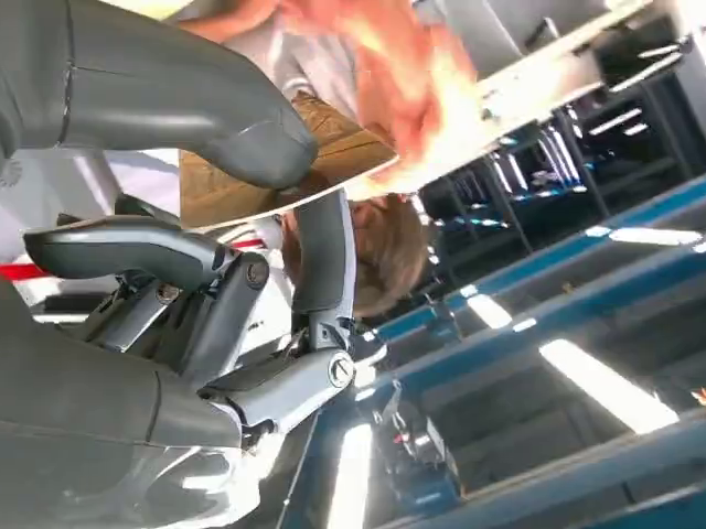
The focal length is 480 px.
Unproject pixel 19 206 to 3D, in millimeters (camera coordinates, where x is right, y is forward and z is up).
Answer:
(-943, 1261, 164)

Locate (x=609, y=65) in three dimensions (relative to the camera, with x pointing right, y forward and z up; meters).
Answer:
(1.329, 2.611, 1.040)

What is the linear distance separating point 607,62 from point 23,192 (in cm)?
274.7

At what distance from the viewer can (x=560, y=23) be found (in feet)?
7.600

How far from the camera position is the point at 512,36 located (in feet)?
7.718

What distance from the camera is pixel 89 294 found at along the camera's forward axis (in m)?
1.233

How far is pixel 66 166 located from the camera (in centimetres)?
134.6

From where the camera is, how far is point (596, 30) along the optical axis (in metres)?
2.354

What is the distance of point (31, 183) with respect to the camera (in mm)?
1250

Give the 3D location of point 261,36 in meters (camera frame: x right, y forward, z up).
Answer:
(-0.134, 0.690, 0.334)

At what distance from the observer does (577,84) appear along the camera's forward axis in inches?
103.98

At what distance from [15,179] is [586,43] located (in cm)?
263.0

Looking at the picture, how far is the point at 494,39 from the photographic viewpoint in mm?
2349

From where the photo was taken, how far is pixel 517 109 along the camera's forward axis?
2719 millimetres
